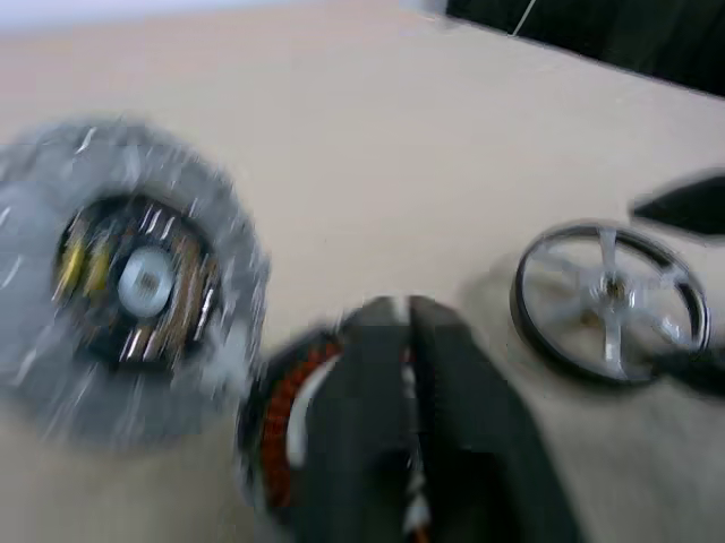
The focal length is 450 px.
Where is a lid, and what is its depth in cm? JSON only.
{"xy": [130, 284], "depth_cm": 12.9}
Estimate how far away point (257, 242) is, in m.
0.170
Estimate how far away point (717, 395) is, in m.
0.132
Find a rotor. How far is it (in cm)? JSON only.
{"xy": [612, 299], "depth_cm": 20.0}
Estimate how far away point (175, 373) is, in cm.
13.3
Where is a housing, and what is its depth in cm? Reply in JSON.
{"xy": [273, 420], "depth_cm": 15.2}
